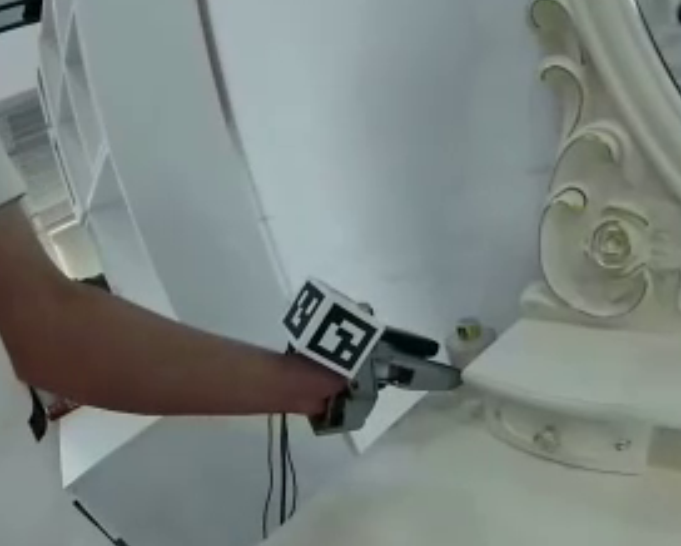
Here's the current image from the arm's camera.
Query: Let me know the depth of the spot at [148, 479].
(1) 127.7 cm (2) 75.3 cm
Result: 2
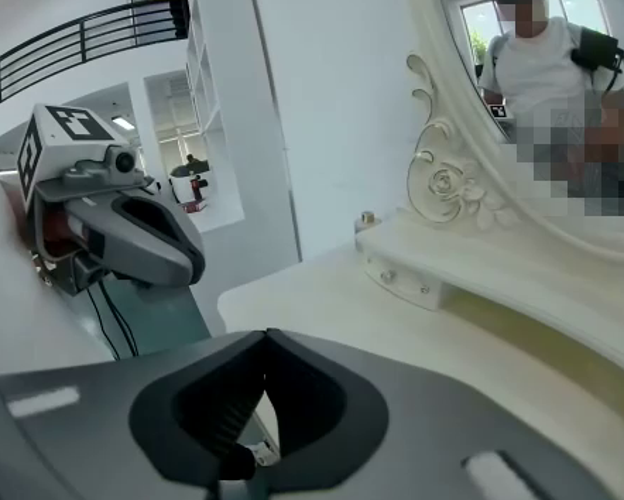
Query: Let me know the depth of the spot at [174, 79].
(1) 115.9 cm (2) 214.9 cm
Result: 2
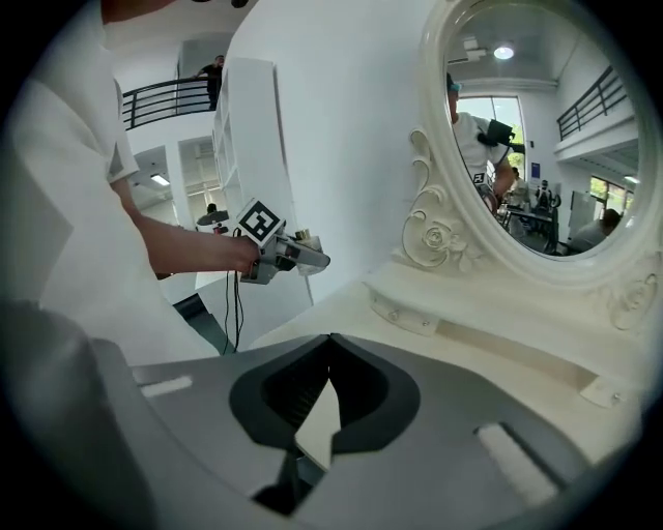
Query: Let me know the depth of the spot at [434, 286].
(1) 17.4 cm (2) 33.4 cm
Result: 2
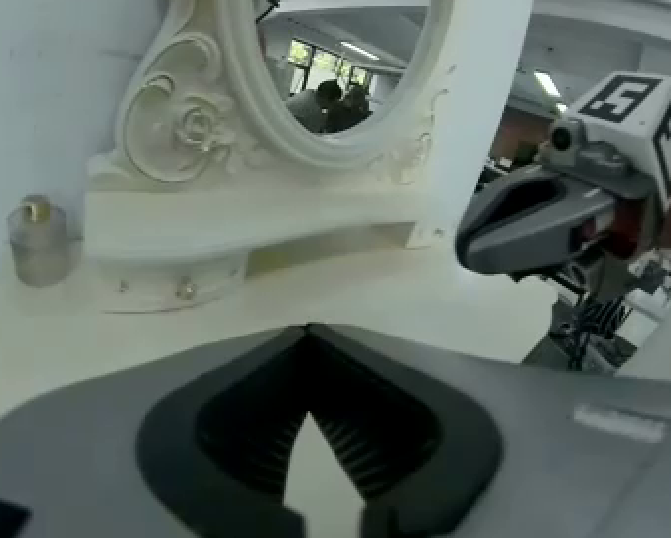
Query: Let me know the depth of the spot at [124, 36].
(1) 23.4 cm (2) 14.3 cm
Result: 1
